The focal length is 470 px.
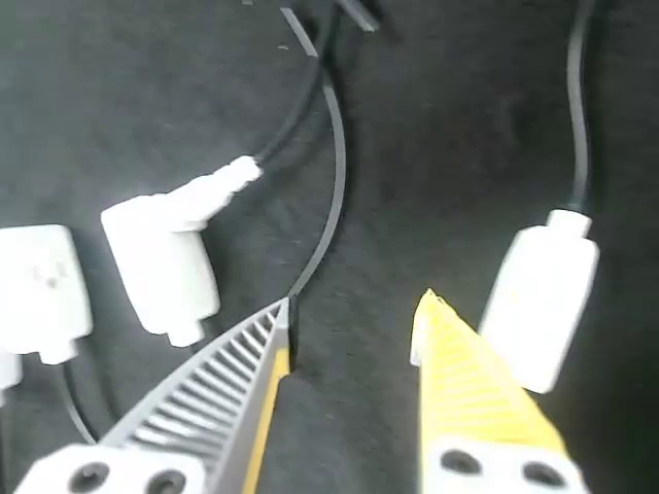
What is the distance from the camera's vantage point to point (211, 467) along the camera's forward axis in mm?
76

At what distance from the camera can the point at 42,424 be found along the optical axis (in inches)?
8.77

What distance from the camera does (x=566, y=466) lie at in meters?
0.07

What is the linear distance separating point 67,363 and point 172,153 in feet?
0.36

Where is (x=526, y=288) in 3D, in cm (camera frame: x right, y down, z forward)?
(6.2, 1.4, 13.9)

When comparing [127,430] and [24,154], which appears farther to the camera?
[24,154]

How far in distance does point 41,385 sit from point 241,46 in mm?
180

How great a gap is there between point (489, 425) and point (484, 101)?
127mm

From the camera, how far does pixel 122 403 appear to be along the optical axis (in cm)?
21.2

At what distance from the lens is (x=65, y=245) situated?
0.20m

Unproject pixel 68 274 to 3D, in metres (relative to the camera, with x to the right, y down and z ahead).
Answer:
(-0.108, 0.015, 0.204)

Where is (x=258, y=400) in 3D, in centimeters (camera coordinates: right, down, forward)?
(-1.2, 3.3, 9.8)

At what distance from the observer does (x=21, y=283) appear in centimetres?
18.7

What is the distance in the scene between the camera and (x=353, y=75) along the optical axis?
0.18 metres

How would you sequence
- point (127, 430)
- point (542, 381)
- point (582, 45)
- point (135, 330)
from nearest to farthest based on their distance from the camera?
1. point (127, 430)
2. point (542, 381)
3. point (582, 45)
4. point (135, 330)

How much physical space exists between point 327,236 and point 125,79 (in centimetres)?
11.3

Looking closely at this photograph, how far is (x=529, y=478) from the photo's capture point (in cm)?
7.3

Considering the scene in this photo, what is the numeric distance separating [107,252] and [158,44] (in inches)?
3.67

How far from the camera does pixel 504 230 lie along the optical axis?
0.573 ft

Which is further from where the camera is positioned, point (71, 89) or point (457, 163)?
point (71, 89)

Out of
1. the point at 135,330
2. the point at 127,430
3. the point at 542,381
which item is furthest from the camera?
the point at 135,330

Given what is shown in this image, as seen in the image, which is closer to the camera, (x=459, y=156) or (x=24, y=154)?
(x=459, y=156)

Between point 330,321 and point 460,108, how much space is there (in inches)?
3.81
